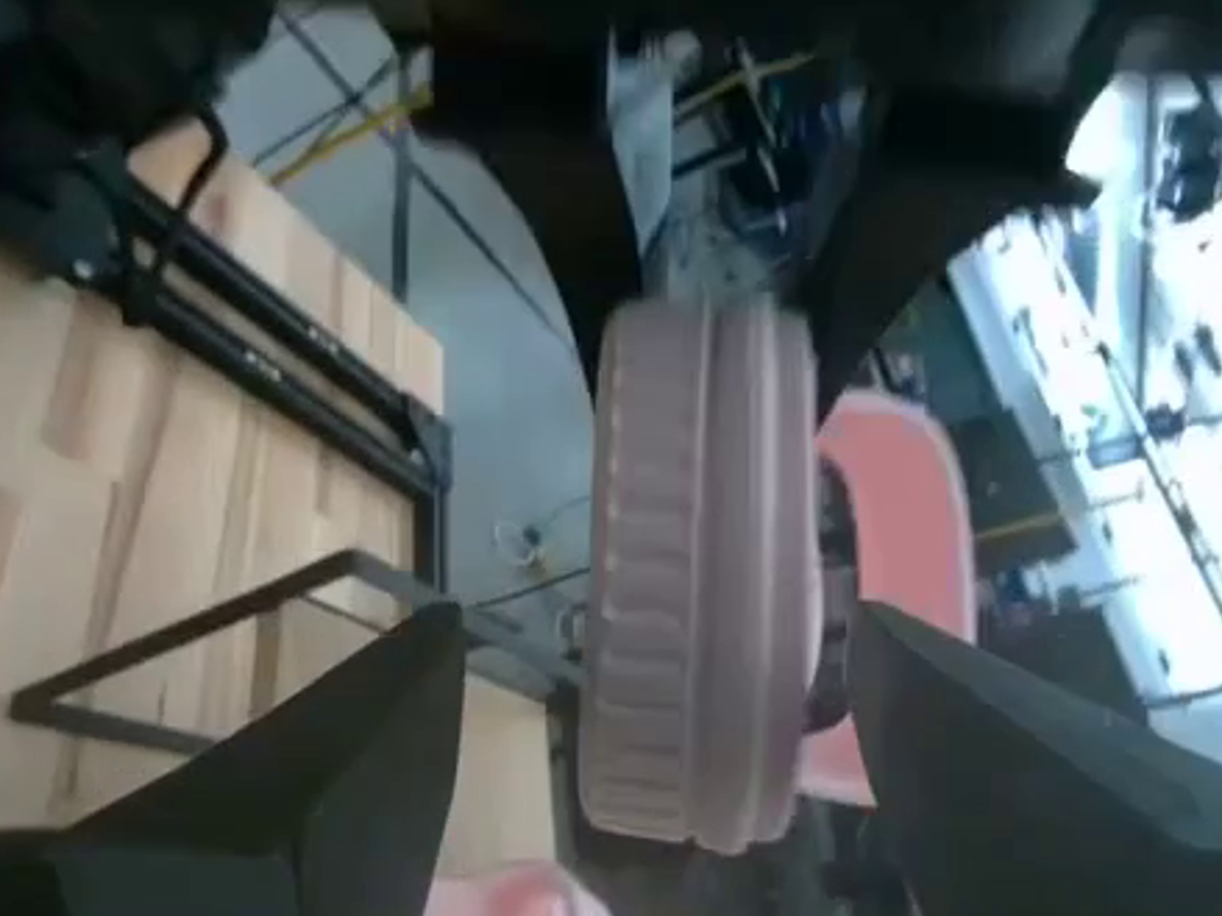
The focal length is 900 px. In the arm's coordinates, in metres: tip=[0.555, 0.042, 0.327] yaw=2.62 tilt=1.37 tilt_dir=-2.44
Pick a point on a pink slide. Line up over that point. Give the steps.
Pink slide: pixel (883, 441)
Going straight down, the gripper lands at: (673, 627)
Offset right in the picture ≈ 0.073 m
Offset up in the picture ≈ 0.090 m
Picture right, in the arm's axes = (cos(yaw), sin(yaw)) = (cos(2.62), sin(2.62)) = (-0.867, 0.498)
Picture up, in the arm's axes = (-sin(yaw), cos(yaw)) = (-0.498, -0.867)
Move = offset right * picture right + offset up * picture up = 0.073 * (-0.867, 0.498) + 0.090 * (-0.498, -0.867) = (-0.108, -0.042) m
Goal = tip + move = (0.555, 0.042) + (-0.108, -0.042) = (0.447, 0.000) m
Distance to move = sqrt((-0.108)^2 + (-0.042)^2) = 0.116 m
Lined up to begin with (within 0.02 m)? 0.116 >= 0.02, so no
